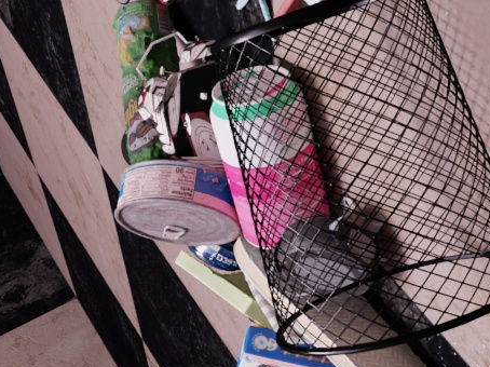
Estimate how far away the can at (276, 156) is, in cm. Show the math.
Opposite edges: (229, 74), (277, 243)
Physical size ≈ 16.6 cm
Size in the image = √((277 - 229)² + (243 - 74)²) = 176 px
Focal length ≈ 990 px
Depth = focal length × physical size / size in the image = 990 × 16.6 / 176 = 93.4 cm
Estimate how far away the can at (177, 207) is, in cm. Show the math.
Opposite edges: (113, 212), (236, 212)
Physical size ≈ 12.6 cm
Size in the image = 236 - 113 = 123 px
Depth = focal length × physical size / size in the image = 990 × 12.6 / 123 = 101.4 cm
